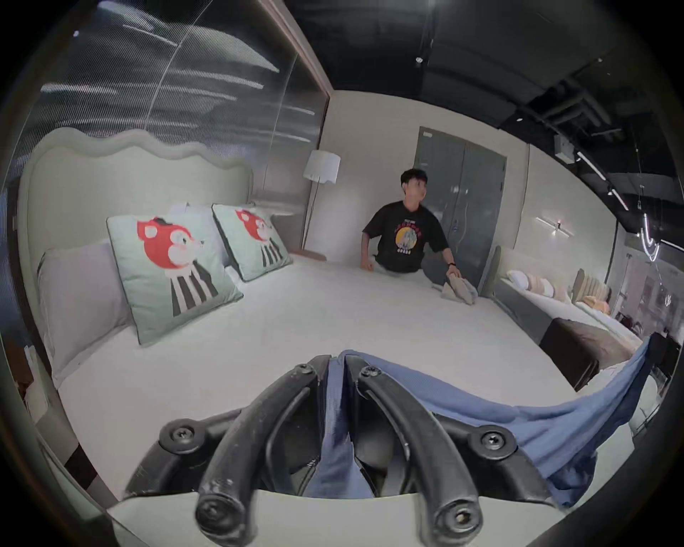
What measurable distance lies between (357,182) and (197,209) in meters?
2.263

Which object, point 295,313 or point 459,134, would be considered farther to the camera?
point 459,134

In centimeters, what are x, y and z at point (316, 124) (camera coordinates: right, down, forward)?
(-35.8, -205.5, 230.0)

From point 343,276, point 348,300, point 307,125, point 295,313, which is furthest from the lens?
point 307,125

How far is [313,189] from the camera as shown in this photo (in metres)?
2.747

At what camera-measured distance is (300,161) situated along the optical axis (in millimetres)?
2204

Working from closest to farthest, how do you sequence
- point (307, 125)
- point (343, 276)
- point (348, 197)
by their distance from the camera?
point (343, 276), point (307, 125), point (348, 197)

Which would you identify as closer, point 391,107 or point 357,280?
point 357,280

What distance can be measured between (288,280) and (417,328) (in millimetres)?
625

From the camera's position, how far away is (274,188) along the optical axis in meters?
1.808

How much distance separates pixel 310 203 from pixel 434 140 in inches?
80.00

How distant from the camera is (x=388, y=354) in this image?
561 millimetres

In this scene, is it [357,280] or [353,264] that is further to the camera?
[353,264]

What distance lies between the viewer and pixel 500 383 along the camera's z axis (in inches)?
17.60

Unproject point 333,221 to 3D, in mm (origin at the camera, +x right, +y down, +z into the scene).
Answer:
(-131, -738, 2827)

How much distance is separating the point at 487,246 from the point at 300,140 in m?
2.960

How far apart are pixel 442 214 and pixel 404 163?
88.3 centimetres

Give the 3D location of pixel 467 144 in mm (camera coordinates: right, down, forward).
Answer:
(1814, -1872, 2166)

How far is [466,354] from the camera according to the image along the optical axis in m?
0.589

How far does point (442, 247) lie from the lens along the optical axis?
4.578ft

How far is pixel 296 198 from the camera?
236.2 cm

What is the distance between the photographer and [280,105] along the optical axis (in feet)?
4.650

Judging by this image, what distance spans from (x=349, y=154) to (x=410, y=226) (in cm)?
179.5
